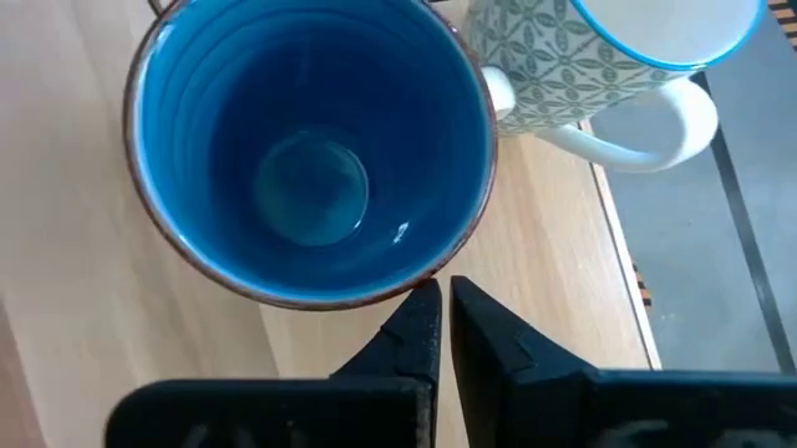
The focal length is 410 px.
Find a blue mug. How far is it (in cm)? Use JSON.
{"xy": [305, 148], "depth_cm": 15.5}
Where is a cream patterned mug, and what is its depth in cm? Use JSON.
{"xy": [623, 62], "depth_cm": 12.0}
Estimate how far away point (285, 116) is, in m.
0.14
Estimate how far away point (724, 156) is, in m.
1.39
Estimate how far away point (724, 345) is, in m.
1.32
